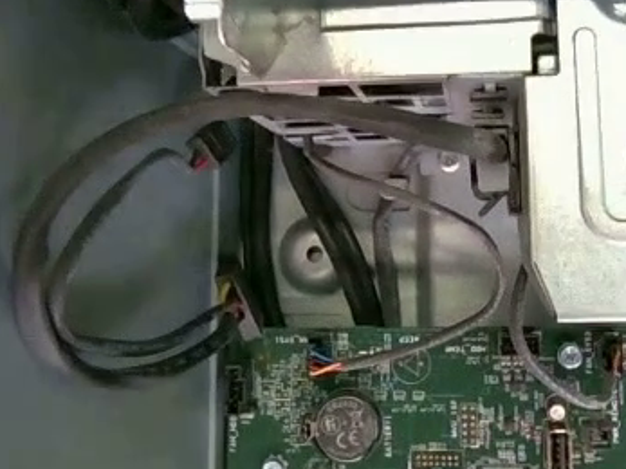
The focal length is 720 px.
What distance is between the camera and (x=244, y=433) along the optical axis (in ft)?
0.793

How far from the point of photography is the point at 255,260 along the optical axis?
0.796 ft

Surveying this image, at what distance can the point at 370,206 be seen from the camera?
0.787ft

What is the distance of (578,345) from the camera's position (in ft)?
0.728

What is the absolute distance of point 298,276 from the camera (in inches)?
9.73

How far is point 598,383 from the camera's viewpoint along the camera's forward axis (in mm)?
221

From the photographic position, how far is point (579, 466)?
8.75 inches

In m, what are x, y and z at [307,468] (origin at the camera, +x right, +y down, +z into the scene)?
(-0.001, 0.074, 0.238)

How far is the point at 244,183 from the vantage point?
0.243 m

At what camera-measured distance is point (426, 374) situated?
0.756ft
